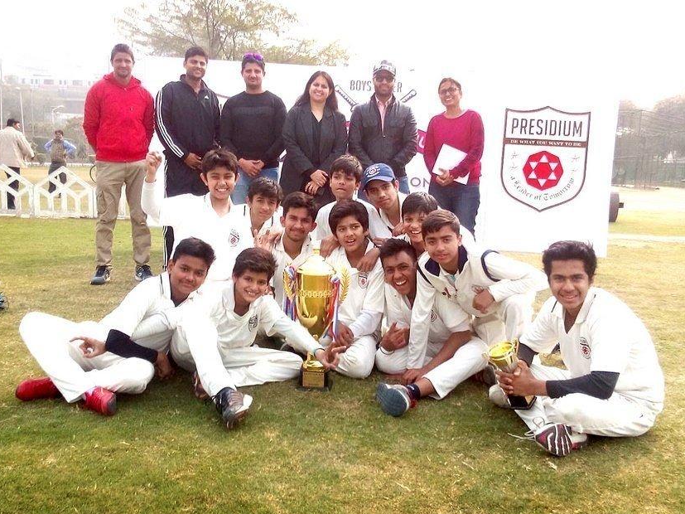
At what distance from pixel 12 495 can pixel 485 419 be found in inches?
82.7

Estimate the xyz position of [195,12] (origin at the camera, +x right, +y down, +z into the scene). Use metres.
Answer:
(-7.01, -11.61, 27.69)

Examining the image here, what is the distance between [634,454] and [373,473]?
1.17 m

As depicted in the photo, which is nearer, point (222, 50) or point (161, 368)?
point (161, 368)

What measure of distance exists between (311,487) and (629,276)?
5892 millimetres

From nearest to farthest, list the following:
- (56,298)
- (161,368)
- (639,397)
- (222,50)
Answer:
1. (639,397)
2. (161,368)
3. (56,298)
4. (222,50)

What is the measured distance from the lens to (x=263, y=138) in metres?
5.27

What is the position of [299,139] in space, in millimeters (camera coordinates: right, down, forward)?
(-375, -1015, 5071)

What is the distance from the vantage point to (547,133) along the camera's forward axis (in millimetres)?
8366

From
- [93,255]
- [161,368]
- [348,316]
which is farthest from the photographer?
[93,255]

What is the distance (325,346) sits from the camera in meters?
3.57

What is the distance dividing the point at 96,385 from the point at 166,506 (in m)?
1.04

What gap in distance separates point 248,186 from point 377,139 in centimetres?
125

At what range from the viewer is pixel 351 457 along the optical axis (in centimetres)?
248

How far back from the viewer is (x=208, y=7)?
27.4m

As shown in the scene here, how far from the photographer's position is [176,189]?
5.34 m

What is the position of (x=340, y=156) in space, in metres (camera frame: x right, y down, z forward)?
(-0.02, -0.88, 5.16)

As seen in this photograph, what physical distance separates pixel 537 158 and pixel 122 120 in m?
5.67

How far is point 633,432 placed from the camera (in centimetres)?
269

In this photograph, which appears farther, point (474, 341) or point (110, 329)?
point (474, 341)

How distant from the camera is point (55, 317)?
10.1 feet

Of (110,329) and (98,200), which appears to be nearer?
(110,329)

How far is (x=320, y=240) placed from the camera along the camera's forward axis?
13.6 feet
